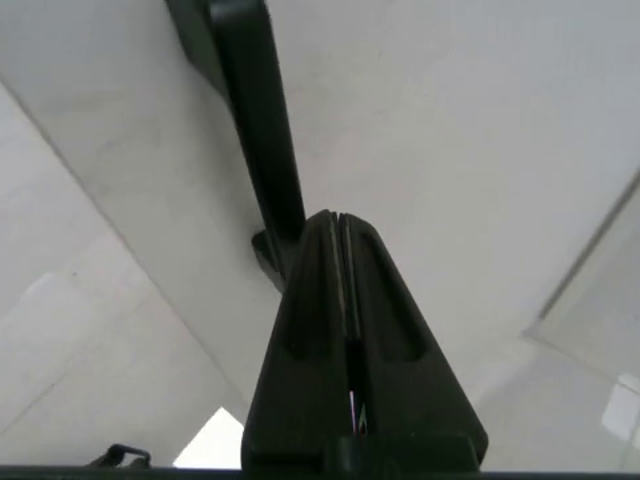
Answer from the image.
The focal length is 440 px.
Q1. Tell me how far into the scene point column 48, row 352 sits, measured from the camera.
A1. 0.815 metres

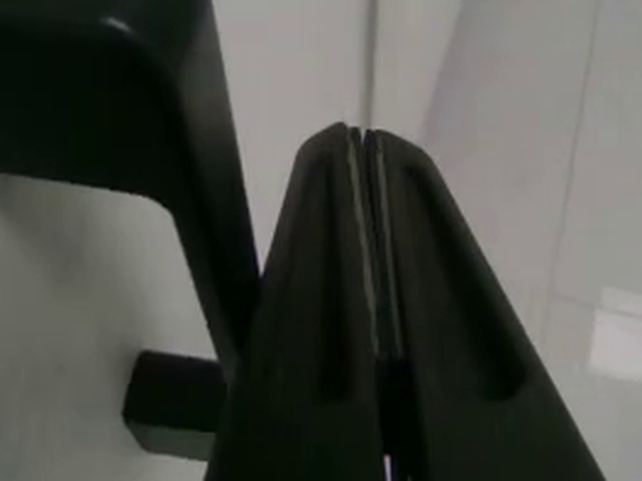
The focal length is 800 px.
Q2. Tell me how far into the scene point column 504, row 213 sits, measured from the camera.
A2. 0.883 metres

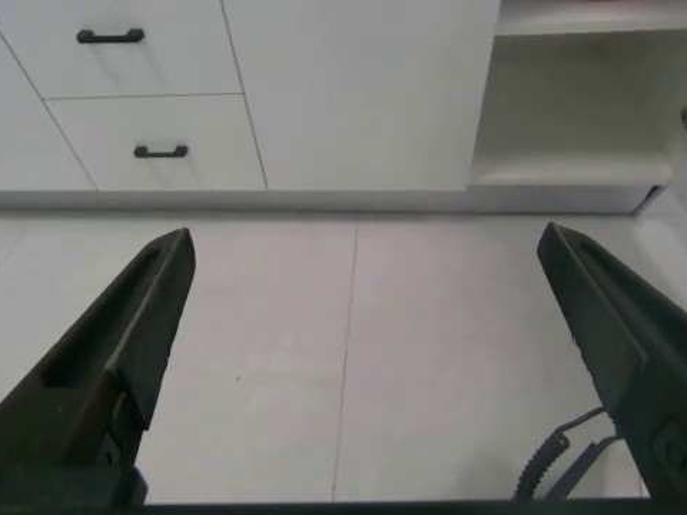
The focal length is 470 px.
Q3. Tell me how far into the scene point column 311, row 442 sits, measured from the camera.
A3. 0.742 metres

